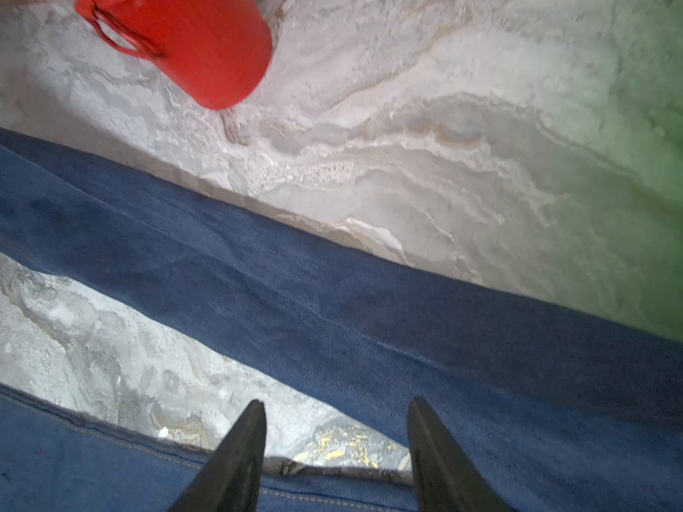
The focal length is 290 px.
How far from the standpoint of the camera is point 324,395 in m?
0.183

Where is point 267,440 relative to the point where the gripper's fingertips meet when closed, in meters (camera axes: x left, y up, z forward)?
(0.048, -0.071, 0.105)

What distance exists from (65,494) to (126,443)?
7.8 cm

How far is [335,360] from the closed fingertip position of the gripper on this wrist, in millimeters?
90

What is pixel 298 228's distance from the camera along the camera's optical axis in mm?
214

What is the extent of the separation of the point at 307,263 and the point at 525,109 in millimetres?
168

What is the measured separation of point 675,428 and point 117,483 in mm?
360

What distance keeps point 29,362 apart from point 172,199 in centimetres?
22.5

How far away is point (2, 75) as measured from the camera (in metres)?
0.365

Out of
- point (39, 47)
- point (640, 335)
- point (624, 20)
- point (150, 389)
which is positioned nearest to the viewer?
point (640, 335)

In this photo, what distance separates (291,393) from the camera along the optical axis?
0.200 metres

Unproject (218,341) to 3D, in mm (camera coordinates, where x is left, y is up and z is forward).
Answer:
(90, -59, 208)

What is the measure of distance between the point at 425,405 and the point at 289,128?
0.208 metres

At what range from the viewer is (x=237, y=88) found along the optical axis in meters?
0.234

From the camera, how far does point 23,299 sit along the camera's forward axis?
11.51 inches

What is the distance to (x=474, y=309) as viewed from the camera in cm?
17.1

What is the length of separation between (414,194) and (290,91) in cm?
13.3

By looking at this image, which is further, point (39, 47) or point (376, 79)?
point (39, 47)

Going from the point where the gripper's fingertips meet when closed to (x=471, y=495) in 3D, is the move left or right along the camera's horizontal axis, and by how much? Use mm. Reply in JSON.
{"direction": "right", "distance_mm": 30}

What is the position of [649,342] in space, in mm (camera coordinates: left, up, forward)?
(-154, -40, 147)

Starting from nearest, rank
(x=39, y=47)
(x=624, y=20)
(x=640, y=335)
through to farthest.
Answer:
(x=640, y=335) < (x=624, y=20) < (x=39, y=47)

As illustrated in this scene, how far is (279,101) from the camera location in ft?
0.768

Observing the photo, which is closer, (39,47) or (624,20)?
(624,20)

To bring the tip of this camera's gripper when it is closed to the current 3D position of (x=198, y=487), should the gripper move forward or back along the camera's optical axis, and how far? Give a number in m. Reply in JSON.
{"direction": "back", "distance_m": 0.034}

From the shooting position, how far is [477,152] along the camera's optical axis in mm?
186

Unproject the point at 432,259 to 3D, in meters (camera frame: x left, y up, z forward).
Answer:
(-0.058, -0.002, 0.185)

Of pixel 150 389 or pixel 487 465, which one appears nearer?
pixel 487 465
